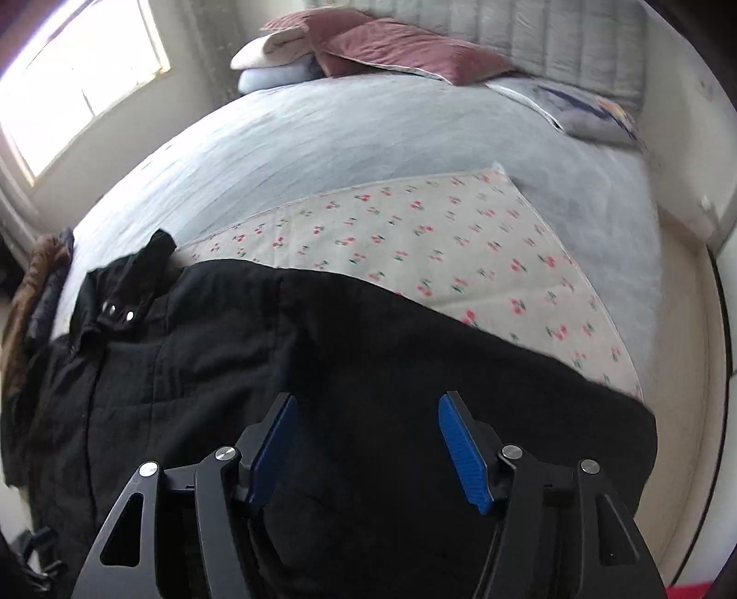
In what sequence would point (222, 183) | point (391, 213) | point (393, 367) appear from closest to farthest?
point (393, 367) → point (391, 213) → point (222, 183)

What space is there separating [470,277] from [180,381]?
0.820 feet

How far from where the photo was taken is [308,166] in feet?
1.196

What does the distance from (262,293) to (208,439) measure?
0.371 ft

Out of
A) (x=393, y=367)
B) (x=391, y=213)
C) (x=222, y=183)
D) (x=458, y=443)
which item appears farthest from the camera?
(x=222, y=183)

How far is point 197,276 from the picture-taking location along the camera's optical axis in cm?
22.3

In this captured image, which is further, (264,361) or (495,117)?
(495,117)

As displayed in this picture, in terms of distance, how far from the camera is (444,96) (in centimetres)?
50.1

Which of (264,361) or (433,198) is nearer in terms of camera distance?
(264,361)

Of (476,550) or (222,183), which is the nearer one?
(476,550)

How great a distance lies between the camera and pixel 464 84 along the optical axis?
55.7cm

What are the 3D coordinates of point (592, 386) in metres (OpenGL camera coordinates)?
(0.154, -0.046, -0.149)

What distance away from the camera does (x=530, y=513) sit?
0.046 m

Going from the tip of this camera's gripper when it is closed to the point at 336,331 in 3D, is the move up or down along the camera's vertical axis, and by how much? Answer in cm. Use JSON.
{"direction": "up", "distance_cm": 2.9}

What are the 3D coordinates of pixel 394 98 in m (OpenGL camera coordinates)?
(0.059, 0.516, -0.513)

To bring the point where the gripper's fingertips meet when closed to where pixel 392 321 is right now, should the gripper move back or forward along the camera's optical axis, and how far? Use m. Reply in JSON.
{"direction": "forward", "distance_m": 0.056}

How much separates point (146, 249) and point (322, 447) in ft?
1.018

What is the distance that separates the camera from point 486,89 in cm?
52.2

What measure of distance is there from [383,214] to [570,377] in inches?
9.06

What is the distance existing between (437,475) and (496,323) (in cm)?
12.1

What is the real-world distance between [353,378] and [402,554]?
0.365 feet

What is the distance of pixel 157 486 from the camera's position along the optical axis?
0.165ft

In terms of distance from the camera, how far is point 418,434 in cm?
15.2

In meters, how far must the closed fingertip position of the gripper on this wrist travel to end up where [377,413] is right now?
0.037

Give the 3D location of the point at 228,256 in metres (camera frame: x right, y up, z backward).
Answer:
(-0.157, 0.072, -0.284)

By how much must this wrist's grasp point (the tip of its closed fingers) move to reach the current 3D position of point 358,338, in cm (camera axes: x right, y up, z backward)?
(-0.8, 2.5, -5.5)

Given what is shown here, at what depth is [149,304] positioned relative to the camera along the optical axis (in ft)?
0.765
